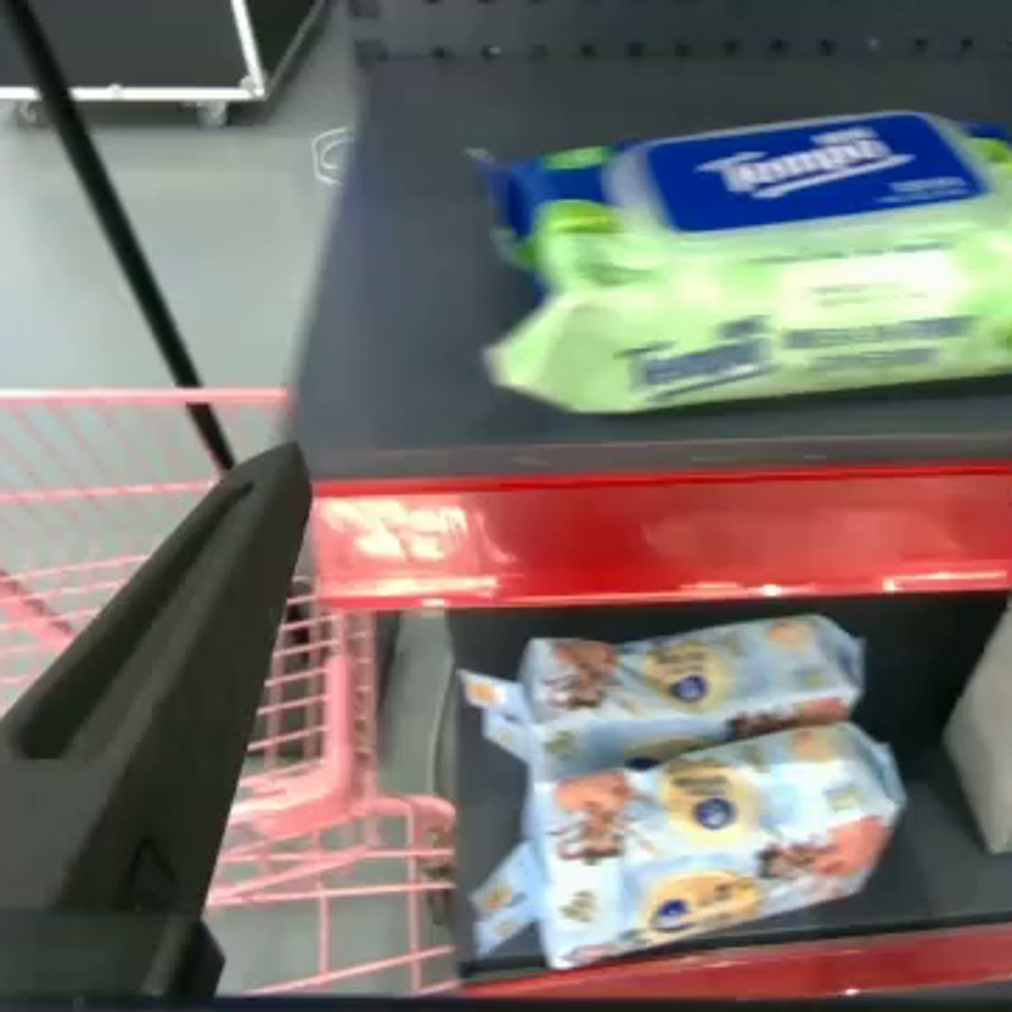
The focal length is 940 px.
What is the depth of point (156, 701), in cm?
8.5
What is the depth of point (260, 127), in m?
2.227
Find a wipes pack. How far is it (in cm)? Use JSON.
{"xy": [678, 847], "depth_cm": 51.4}
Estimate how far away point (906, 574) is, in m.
0.273
